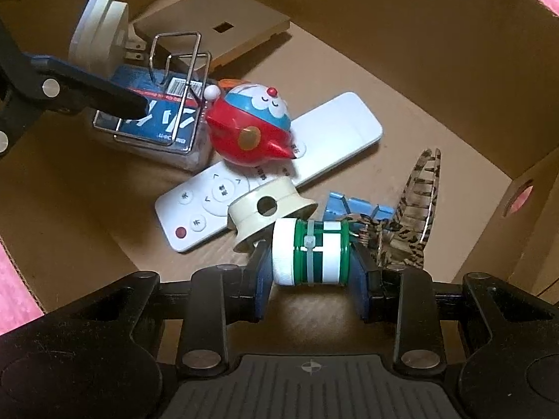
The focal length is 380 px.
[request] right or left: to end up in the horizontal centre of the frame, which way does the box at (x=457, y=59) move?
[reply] Left
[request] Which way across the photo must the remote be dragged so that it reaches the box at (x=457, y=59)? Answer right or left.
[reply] Right
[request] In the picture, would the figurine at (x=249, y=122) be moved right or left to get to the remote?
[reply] Right
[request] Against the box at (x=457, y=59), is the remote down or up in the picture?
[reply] Down
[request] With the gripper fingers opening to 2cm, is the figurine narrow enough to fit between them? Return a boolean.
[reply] False
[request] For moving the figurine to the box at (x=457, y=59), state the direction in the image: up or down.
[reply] Up
